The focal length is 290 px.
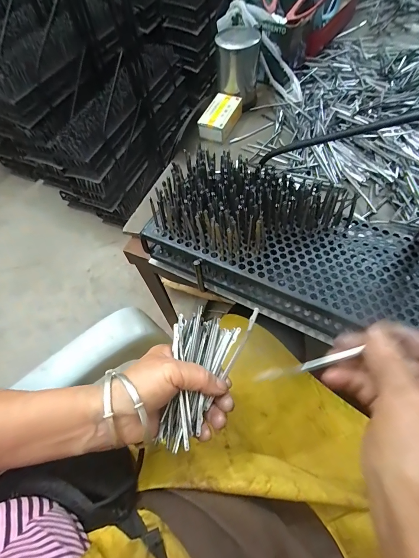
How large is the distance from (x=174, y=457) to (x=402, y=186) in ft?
1.598

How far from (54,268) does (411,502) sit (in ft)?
3.604

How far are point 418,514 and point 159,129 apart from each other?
1.126m

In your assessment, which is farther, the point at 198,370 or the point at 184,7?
the point at 184,7

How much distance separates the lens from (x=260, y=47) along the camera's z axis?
0.515 metres

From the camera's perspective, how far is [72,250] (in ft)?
3.553

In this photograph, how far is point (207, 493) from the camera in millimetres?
266

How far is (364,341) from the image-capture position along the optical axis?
211 millimetres

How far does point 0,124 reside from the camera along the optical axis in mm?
860

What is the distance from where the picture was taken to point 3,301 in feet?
3.115

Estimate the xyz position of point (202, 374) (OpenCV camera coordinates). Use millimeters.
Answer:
(-6, 84, 251)

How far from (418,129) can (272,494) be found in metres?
0.588

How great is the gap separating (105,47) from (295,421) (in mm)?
1067

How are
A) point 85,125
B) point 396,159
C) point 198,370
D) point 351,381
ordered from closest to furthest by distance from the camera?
point 351,381, point 198,370, point 396,159, point 85,125

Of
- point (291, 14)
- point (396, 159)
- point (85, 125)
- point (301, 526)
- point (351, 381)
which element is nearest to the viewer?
point (351, 381)

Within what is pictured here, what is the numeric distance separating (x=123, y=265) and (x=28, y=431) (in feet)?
2.793

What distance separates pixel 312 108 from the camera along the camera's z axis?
540 millimetres

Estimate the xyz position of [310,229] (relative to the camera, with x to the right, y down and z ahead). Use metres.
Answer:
(0.120, -0.059, 0.342)

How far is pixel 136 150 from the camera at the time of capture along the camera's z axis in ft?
3.163

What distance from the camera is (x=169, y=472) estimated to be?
11.11 inches

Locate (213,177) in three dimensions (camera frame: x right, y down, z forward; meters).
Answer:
(0.005, -0.117, 0.333)

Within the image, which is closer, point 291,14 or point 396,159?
point 396,159
